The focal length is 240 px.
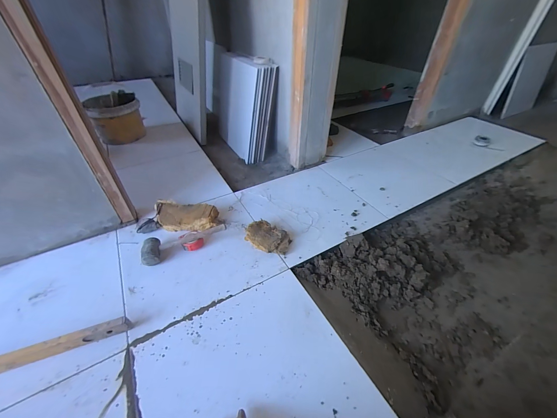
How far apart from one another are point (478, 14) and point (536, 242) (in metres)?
1.334

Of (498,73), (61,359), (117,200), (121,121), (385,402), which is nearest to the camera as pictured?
(385,402)

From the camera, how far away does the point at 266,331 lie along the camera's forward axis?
67.6 centimetres

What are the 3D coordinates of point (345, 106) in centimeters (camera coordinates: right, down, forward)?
(67.1, -101.7, 240.8)

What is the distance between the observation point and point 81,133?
74.5 centimetres

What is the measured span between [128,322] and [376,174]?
1.237 metres

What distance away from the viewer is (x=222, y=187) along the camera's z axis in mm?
1212

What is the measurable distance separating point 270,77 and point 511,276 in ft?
4.297

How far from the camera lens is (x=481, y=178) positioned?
138.7cm

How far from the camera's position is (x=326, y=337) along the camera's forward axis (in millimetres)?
660

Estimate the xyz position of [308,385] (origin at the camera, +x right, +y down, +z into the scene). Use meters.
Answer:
(0.072, 0.422, 0.578)

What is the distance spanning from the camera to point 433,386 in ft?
1.975

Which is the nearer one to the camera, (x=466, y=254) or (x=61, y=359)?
(x=61, y=359)

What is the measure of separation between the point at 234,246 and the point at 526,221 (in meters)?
1.264

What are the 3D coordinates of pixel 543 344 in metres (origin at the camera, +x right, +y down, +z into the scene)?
(0.761, 0.388, 0.696)

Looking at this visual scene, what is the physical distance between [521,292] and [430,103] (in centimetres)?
129.6

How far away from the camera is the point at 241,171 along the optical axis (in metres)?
1.376

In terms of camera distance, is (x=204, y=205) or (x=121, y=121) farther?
(x=121, y=121)

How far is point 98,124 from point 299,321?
5.000 feet

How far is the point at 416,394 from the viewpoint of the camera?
58.0 centimetres

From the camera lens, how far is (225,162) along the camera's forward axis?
1454 mm

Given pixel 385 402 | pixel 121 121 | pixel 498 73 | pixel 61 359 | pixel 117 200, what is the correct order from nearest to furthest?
pixel 385 402 → pixel 61 359 → pixel 117 200 → pixel 121 121 → pixel 498 73
